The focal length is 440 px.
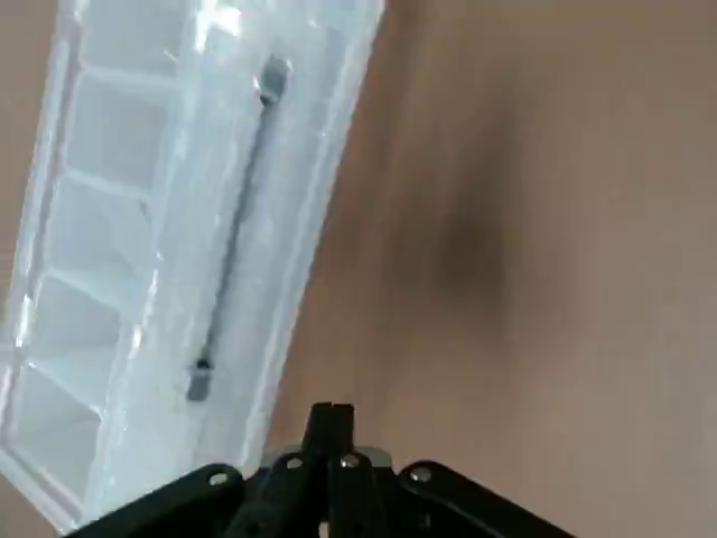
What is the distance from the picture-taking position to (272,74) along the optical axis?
0.541 feet

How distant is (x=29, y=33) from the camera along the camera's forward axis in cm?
42.9

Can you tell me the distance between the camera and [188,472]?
0.20 metres

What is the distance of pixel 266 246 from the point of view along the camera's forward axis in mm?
188

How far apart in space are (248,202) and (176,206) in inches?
1.10

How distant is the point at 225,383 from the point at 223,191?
89 mm

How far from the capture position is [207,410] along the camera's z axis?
19.7 cm

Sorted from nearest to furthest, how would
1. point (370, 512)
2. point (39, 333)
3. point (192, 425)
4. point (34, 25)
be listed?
point (370, 512) → point (192, 425) → point (39, 333) → point (34, 25)

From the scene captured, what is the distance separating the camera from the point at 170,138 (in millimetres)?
171

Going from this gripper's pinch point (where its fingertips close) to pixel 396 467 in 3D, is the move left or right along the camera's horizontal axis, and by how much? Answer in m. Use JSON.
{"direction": "right", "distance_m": 0.029}

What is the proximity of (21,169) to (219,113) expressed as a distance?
1.310 ft

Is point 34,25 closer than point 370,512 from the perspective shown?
No

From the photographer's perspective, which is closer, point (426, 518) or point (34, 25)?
point (426, 518)

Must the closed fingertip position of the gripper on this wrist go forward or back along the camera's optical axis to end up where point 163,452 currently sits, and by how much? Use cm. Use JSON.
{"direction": "forward", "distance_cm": 4.0}

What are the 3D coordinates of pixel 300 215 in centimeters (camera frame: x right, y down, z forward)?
(-2.6, -2.5, 19.3)

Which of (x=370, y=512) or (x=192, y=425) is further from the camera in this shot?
(x=192, y=425)

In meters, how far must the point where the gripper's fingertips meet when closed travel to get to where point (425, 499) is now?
0.06

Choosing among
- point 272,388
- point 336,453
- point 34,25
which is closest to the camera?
point 336,453

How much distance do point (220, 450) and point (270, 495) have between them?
130 millimetres

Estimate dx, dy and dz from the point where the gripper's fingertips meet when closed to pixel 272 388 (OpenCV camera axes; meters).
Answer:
(-0.037, 0.006, 0.068)

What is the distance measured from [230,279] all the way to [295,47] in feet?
0.32

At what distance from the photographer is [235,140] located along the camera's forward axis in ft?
0.55

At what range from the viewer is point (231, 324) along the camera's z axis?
0.633ft

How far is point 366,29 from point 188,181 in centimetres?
10.9

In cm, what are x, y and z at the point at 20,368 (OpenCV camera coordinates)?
(-20.3, 5.8, 25.8)

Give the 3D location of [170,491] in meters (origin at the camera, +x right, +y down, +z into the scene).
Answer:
(-0.043, 0.051, 0.099)

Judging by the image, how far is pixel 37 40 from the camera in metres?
0.42
